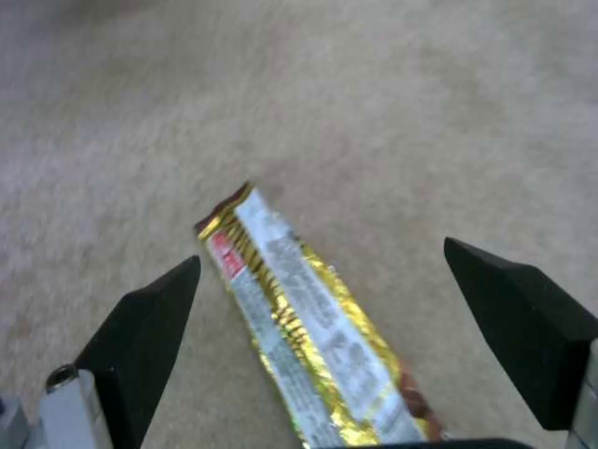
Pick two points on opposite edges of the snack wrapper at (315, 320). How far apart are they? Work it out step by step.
Real size ≈ 7.2 cm
Opposite edges: (257, 351), (355, 301)
Apparent size = √((355 - 257)² + (351 - 301)²) = 110 px
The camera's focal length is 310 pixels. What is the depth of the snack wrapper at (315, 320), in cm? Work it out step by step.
Depth = focal length × real size / apparent size = 310 × 7.2 / 110 = 20.3 cm
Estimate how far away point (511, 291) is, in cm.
9.0
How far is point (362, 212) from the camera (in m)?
0.25
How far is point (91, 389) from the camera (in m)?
0.07
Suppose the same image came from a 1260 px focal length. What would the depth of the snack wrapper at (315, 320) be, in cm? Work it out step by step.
Depth = focal length × real size / apparent size = 1260 × 7.2 / 110 = 82.5 cm
